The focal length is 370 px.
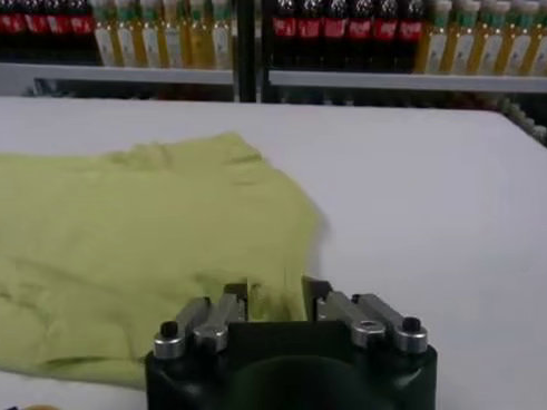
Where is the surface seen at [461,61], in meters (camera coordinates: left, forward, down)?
(-0.545, 1.074, -0.414)

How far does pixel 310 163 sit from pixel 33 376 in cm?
36.7

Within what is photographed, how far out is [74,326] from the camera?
0.263 m

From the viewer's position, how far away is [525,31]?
1.022 m

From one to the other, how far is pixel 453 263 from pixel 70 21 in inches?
48.98

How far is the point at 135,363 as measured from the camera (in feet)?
0.794

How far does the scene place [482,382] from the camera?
0.797 ft

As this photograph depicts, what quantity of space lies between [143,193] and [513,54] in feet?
3.671

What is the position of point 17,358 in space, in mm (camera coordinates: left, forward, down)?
(174, 244, 104)

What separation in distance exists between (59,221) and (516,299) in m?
0.429

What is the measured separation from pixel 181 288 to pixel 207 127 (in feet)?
1.132

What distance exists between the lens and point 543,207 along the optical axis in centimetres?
41.4

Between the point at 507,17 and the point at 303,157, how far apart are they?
90.9 cm

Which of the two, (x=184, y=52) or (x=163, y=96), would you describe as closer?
(x=184, y=52)

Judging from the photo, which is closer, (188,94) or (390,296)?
(390,296)

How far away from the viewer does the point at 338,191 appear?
1.435 ft

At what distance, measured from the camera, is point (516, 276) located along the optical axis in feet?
1.063

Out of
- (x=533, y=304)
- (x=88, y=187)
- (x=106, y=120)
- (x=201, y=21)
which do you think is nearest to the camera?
(x=533, y=304)

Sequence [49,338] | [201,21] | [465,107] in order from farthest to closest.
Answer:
[465,107] > [201,21] > [49,338]

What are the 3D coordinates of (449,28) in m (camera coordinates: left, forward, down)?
(-0.493, 1.041, -0.495)

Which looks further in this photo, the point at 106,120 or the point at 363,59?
the point at 363,59

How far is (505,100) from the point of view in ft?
4.203

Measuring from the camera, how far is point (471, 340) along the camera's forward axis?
270 millimetres
